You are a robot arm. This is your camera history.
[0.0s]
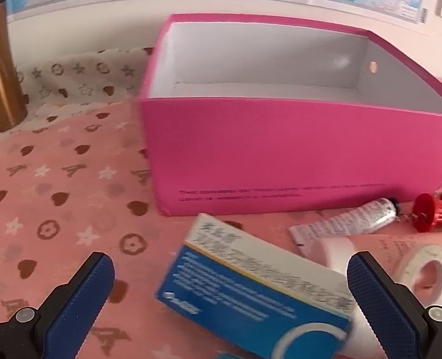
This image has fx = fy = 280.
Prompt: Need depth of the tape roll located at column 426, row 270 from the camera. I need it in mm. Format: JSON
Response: {"answer_mm": 162}

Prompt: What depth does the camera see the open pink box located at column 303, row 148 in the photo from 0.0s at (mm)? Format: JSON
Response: {"answer_mm": 186}

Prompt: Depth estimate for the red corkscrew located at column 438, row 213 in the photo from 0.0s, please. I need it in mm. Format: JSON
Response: {"answer_mm": 198}

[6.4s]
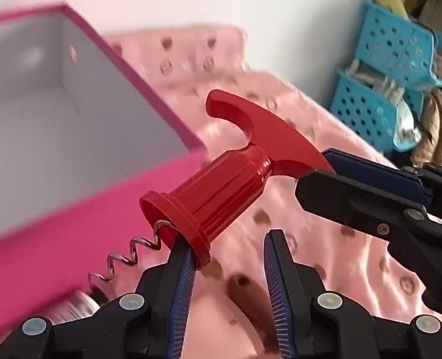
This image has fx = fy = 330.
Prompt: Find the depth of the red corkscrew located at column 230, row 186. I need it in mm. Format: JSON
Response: {"answer_mm": 121}

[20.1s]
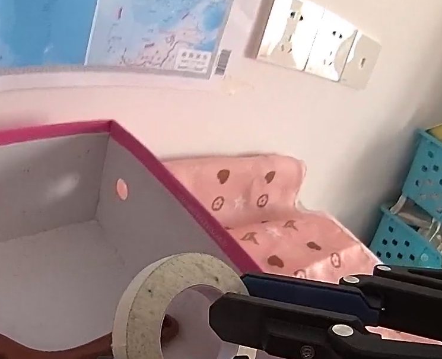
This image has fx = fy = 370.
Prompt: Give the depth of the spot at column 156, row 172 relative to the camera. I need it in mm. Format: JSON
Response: {"answer_mm": 250}

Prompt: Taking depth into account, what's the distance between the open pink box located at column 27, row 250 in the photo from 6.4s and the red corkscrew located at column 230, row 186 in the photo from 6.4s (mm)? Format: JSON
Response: {"answer_mm": 102}

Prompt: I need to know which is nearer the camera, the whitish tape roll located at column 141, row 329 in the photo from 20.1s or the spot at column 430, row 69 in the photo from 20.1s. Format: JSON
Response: {"answer": "whitish tape roll located at column 141, row 329 in the photo from 20.1s"}

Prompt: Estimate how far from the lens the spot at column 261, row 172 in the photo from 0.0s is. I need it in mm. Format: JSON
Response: {"answer_mm": 199}

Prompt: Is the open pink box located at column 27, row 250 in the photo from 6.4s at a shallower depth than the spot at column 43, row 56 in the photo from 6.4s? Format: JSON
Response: {"answer": true}

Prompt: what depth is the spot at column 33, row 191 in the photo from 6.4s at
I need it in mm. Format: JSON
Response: {"answer_mm": 249}

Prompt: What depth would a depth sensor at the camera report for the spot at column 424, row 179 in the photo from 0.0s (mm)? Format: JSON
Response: {"answer_mm": 221}

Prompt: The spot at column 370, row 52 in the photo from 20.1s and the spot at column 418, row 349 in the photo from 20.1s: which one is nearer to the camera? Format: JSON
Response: {"answer": "spot at column 418, row 349 in the photo from 20.1s"}

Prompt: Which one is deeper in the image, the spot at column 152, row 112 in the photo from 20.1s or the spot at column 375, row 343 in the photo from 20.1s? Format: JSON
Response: {"answer": "spot at column 152, row 112 in the photo from 20.1s"}

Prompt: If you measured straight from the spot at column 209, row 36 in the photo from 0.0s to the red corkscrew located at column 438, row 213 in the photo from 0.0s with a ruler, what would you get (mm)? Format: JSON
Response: {"answer_mm": 338}

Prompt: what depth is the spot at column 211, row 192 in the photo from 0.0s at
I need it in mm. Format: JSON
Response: {"answer_mm": 210}

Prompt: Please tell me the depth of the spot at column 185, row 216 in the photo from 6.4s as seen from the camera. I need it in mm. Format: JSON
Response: {"answer_mm": 106}

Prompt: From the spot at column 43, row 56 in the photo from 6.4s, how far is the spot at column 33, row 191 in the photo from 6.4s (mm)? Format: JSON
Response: {"answer_mm": 156}

